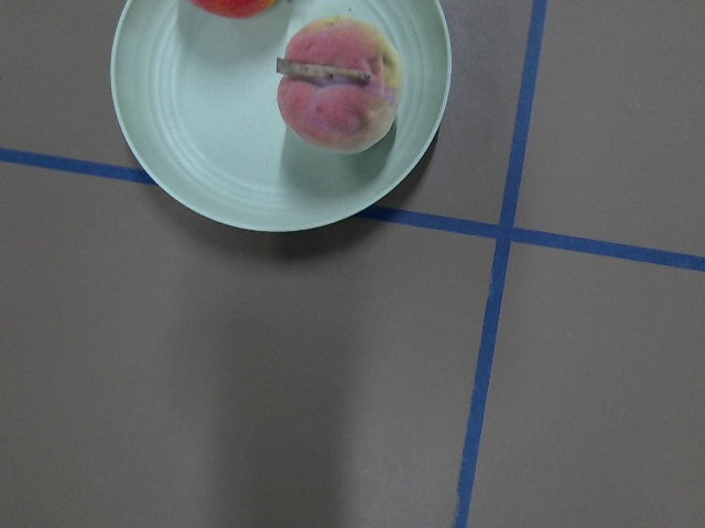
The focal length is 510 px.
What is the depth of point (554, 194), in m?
0.35
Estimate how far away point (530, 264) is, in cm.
35.2
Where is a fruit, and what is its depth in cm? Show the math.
Position in the image: (338, 107)
Opposite edges: (278, 66), (399, 99)
Apparent span = sqrt((399 - 278)^2 + (99 - 66)^2) = 125 px
Physical span ≈ 7.3 cm
Depth = focal length * physical span / apparent span = 510 * 7.3 / 125 = 29.8 cm
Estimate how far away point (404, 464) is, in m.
0.35
